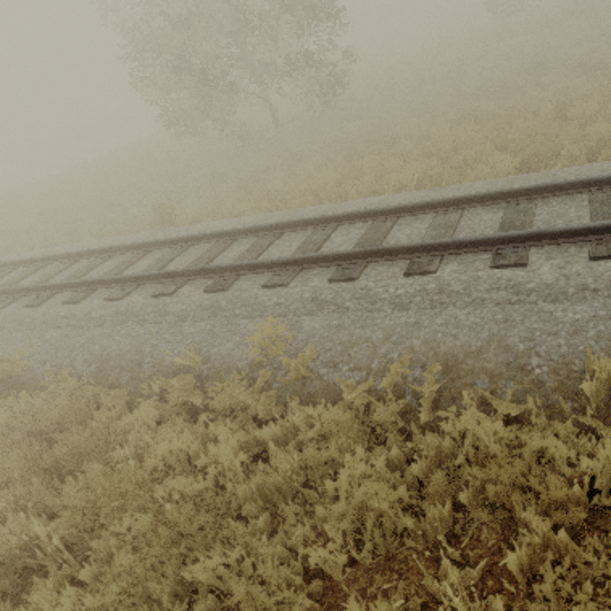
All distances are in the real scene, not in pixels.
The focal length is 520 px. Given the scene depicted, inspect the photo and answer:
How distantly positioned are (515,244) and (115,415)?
5.35 metres

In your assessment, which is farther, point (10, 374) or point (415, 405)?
point (10, 374)

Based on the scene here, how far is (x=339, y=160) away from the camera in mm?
15018

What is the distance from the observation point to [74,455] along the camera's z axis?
596 centimetres

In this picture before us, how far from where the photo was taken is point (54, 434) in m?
6.85

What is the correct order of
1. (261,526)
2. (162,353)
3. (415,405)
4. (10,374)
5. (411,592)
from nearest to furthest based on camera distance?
(411,592) → (261,526) → (415,405) → (162,353) → (10,374)

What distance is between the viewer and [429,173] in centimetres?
972

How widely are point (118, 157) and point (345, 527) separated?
98.1 feet

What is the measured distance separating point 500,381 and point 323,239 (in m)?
4.40

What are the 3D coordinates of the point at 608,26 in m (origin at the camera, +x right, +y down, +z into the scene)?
(13.09, -11.98, 21.51)

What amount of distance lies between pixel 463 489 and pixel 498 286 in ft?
8.14

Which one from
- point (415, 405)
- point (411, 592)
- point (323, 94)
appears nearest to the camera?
point (411, 592)

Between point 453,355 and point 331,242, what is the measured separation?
3746 millimetres

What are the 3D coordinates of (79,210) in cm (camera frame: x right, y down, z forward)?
(-767, -323, 1906)

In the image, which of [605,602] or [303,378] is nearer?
[605,602]

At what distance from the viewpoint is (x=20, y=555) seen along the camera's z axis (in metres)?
5.09

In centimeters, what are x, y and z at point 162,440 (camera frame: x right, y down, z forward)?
(-152, 148, 572)

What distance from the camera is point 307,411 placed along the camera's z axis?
5.27 metres

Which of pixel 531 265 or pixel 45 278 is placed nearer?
pixel 531 265

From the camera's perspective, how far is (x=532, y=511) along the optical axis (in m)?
3.32

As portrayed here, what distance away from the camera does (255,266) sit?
26.4ft

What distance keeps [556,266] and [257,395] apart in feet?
12.0
